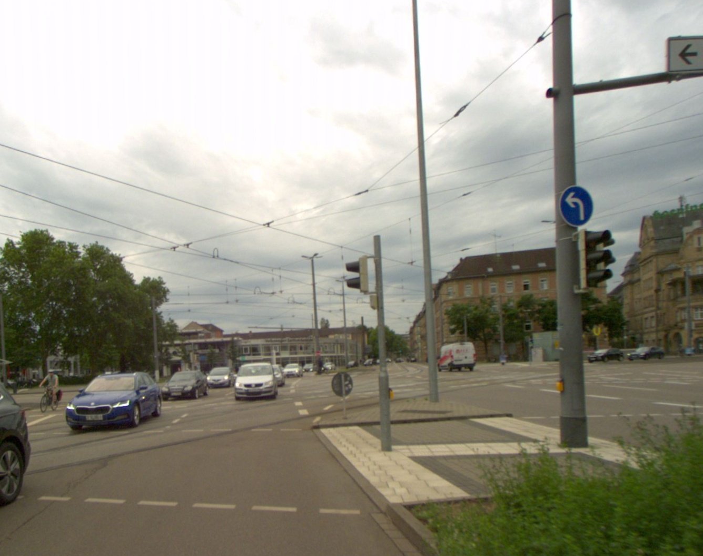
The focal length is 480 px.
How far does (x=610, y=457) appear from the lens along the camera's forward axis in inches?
303

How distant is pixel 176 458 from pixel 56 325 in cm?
5535

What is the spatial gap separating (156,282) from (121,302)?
6643 mm

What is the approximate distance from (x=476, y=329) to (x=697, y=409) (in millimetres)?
73677

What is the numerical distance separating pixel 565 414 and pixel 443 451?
182 cm

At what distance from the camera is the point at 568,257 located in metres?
8.14

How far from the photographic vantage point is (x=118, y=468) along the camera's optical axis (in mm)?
6979

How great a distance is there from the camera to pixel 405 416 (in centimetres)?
1232

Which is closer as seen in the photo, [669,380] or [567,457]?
[567,457]

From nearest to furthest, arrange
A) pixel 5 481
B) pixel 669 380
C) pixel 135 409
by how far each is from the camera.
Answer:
pixel 5 481 → pixel 135 409 → pixel 669 380

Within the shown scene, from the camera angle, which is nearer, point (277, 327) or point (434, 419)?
point (434, 419)

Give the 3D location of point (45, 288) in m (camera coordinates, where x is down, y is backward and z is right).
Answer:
(0.46, -52.20, -36.86)

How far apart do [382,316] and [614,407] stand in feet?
34.9

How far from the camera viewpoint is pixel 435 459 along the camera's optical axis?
755cm

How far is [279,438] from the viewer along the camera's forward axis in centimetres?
982

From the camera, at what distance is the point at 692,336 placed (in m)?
91.1

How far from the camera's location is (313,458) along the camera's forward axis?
25.6 feet

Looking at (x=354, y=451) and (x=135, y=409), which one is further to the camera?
(x=135, y=409)

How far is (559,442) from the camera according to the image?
9.00m

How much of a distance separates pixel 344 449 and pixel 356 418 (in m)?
3.49

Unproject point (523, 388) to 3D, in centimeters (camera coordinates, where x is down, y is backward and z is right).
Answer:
(493, -2280, 714)

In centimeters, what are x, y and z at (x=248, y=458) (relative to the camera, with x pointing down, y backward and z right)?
(304, -772, -173)

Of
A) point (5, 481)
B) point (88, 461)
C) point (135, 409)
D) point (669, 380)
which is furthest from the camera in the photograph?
point (669, 380)
